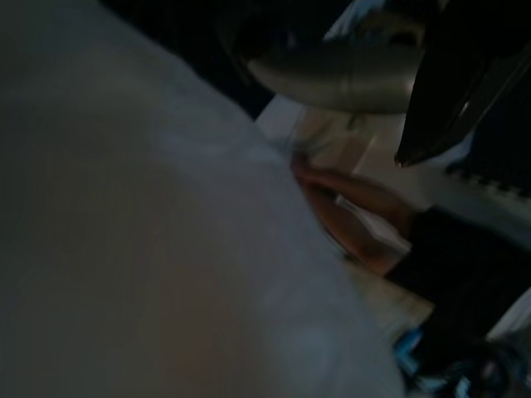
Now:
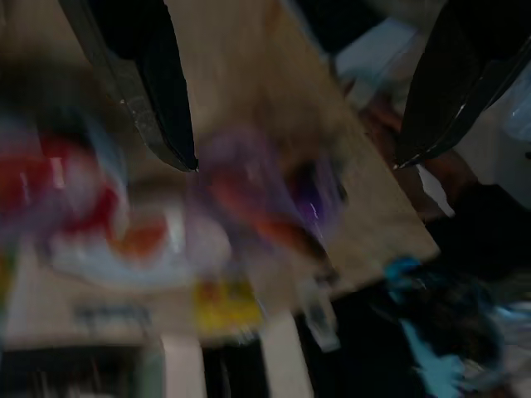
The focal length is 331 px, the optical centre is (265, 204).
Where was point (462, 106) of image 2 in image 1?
on the gripper
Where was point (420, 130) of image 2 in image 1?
on the gripper
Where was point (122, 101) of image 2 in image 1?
on the gripper
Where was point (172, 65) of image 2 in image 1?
on the gripper
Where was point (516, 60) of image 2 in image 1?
on the gripper
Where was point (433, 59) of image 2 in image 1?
on the gripper
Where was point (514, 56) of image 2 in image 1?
on the gripper
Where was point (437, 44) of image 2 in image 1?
on the gripper
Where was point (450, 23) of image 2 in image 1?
on the gripper
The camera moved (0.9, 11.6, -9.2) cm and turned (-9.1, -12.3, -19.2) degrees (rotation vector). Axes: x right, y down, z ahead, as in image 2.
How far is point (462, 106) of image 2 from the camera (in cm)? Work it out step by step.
Same point in image 1: it moves with the camera, so can't triangulate
Estimated depth: about 7.4 cm
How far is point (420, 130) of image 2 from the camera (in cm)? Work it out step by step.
Same point in image 1: it moves with the camera, so can't triangulate
Estimated depth: about 9.3 cm
